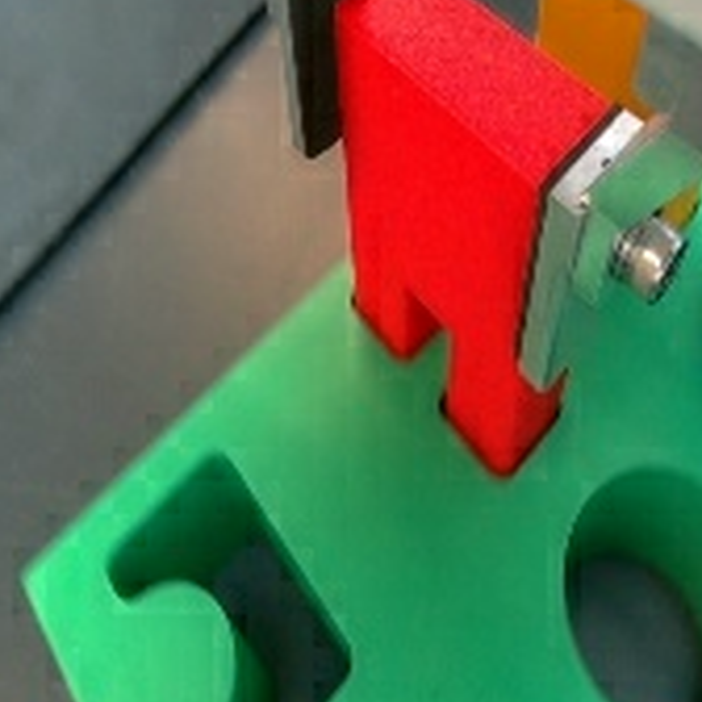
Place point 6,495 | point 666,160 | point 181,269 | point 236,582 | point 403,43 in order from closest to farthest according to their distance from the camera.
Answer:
1. point 666,160
2. point 403,43
3. point 236,582
4. point 6,495
5. point 181,269

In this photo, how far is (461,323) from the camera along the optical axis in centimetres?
16.1

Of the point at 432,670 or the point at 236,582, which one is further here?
the point at 236,582

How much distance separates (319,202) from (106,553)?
0.150m

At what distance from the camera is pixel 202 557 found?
209 millimetres

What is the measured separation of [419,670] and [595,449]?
0.065m

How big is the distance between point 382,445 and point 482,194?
2.70 inches

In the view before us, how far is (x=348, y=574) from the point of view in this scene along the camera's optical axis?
0.168m

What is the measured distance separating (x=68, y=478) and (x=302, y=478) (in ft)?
0.366

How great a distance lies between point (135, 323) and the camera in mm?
271

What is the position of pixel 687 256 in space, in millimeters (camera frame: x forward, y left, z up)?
(194, -105, 22)

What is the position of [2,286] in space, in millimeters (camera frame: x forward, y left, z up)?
(279, 143, 20)

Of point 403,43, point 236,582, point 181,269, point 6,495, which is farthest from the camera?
point 181,269

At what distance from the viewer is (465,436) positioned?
0.179m

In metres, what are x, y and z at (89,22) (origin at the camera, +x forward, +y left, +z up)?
(0.302, 0.117, 0.111)

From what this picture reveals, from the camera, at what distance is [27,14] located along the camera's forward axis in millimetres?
290

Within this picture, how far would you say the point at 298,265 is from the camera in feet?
0.899

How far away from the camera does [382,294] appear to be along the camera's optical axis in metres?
0.188

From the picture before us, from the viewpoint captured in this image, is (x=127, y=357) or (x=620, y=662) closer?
(x=620, y=662)

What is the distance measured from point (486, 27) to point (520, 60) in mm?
11

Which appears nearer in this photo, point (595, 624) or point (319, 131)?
point (319, 131)

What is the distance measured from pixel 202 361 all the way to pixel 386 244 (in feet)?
0.366

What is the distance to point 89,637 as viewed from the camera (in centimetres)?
17.0
